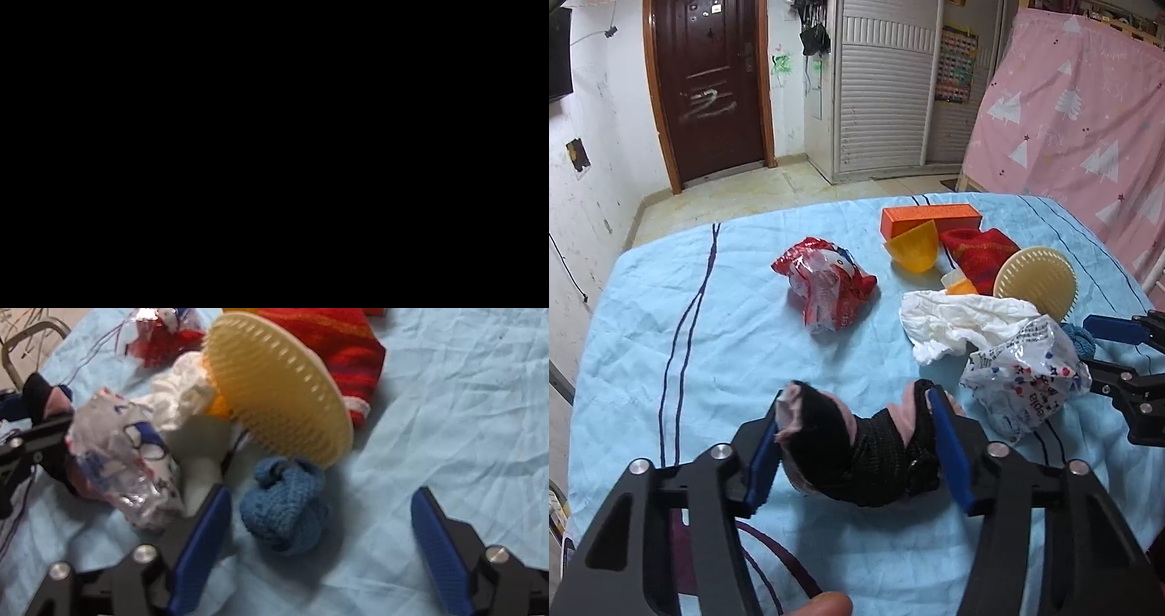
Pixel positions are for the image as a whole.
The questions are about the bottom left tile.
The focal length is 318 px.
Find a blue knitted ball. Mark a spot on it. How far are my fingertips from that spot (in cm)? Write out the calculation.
Where the fingertips would meet: at (323, 502), depth ≈ 12.9 cm
Blue knitted ball: at (287, 508), depth ≈ 10.3 cm
Forward = object depth - fingertip depth = 10.3 - 12.9 = -2.6 cm
Right of the fingertips ≈ -1.2 cm
Down from the fingertips ≈ -0.5 cm
Total distance = √(forward² + right² + down²) = √((-2.6)² + (-1.2)² + (-0.5)²) = 2.9 cm
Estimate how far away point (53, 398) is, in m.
0.154
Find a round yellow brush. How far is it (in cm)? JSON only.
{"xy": [278, 389], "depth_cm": 11.5}
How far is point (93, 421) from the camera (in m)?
0.093
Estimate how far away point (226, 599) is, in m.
0.108
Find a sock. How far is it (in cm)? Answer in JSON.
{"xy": [47, 399], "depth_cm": 15.1}
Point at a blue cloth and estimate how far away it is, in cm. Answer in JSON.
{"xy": [521, 425], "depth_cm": 13.7}
